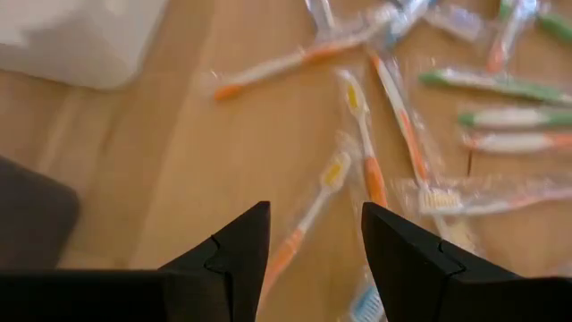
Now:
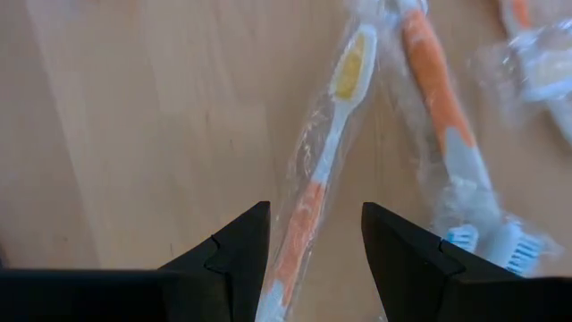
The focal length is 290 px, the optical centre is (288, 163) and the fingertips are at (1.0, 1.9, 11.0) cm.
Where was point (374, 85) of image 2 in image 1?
[346, 186]
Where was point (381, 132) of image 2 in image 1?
[343, 216]
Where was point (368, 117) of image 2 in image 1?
[338, 203]
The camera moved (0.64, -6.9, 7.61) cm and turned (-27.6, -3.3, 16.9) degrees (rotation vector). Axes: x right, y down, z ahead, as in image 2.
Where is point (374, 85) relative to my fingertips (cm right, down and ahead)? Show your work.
Same point in image 1: (346, 186)
Lens distortion: small
Corrected for the turn = (346, 186) rotated by (27.6, 3.3, -16.9) degrees = (353, 17)
Disparity in y = 17 - 85 = -68 px
Pixels from centre = 17 - 163 = -146 px
Depth = (focal length × move down - pixels from centre × move ahead) / disparity = (290 × (-6.9) - (-146) × 7.61) / (-68) = (-2001 - (-1111.06)) / (-68) = -889.94 / (-68) = 13.1 cm
Right of the camera = (x - centre x) × depth / focal length = (374 - 288) × 13.1 / 290 = 3.9 cm
Down from the camera = (y - centre y) × depth / focal length = (85 - 163) × 13.1 / 290 = -3.5 cm
From the fingertips = (right, down, depth) - fingertips = (3.9, -3.5, 13.1) - (1.0, 1.9, 11.0) = (2.9, -5.4, 2.1) cm
Between the fingers? no
